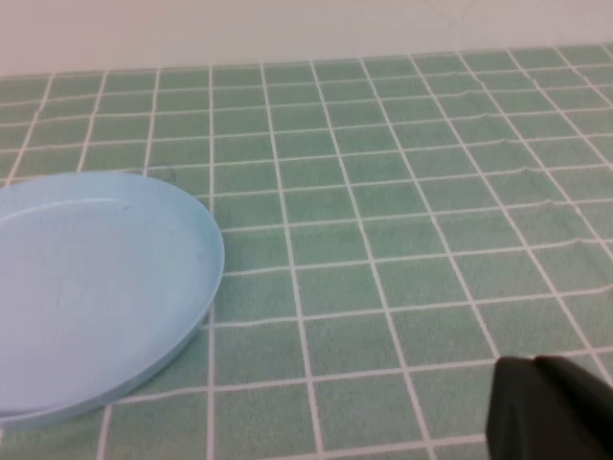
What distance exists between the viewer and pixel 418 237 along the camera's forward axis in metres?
0.372

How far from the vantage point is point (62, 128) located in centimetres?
47.4

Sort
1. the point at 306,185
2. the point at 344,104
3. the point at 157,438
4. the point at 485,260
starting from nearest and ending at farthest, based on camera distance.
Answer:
the point at 157,438
the point at 485,260
the point at 306,185
the point at 344,104

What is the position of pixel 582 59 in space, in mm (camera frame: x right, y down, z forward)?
(278, -174, 572)

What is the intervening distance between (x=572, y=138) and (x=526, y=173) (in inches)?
2.79

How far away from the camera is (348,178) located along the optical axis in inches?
16.58

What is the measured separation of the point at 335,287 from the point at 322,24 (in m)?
0.326

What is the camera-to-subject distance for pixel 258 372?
11.54 inches

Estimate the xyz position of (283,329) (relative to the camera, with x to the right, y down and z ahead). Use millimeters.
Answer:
(-9, 50, 314)

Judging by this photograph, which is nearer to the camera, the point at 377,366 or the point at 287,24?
the point at 377,366

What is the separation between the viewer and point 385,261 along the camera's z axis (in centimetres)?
35.5

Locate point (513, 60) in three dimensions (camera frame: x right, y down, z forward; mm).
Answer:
(210, -173, 572)

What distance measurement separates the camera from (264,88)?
1.738 ft

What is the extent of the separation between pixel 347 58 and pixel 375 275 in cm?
30.9

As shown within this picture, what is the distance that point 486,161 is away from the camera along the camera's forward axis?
439mm

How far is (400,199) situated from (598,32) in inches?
14.32

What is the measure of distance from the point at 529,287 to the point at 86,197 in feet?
0.949

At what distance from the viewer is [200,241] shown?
0.361 metres

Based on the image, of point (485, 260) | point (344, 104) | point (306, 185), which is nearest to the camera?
point (485, 260)

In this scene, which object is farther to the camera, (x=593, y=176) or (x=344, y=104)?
(x=344, y=104)

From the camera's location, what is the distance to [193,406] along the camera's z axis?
10.94 inches

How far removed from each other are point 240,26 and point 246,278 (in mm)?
310

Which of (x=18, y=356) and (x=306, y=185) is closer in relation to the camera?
(x=18, y=356)
